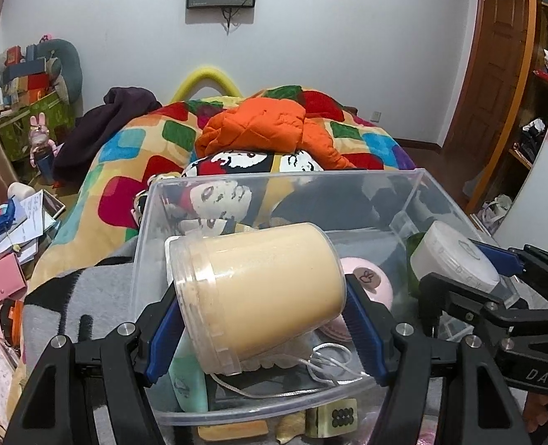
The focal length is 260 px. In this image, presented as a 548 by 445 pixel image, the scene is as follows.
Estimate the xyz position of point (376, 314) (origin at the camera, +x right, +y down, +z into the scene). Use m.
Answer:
(0.038, 0.034, 0.084)

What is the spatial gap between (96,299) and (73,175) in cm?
70.5

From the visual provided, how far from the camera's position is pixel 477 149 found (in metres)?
1.586

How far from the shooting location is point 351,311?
9.7 centimetres

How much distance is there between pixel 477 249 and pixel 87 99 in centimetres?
198.8

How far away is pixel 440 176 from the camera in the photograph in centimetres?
181.0

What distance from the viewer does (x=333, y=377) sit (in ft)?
0.506

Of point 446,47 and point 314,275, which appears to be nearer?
point 314,275

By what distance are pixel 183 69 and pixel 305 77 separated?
82.3 centimetres

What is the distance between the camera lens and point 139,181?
545mm

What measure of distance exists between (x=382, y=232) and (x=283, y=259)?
20.5cm

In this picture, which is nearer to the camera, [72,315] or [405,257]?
[72,315]

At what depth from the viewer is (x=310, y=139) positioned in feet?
1.414

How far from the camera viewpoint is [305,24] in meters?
1.253

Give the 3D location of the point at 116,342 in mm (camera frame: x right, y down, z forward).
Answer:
(-49, 38, 62)

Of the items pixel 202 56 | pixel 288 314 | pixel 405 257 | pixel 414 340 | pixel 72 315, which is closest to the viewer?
pixel 414 340

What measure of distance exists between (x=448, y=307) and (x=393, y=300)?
10.1 centimetres

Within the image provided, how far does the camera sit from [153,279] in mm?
136

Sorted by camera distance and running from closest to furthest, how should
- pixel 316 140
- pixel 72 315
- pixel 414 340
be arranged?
pixel 414 340, pixel 72 315, pixel 316 140

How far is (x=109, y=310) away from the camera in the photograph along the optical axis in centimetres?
16.6

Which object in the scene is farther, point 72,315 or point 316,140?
point 316,140

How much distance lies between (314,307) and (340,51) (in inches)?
72.78

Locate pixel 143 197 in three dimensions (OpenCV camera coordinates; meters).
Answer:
(-0.218, -0.040, 0.384)
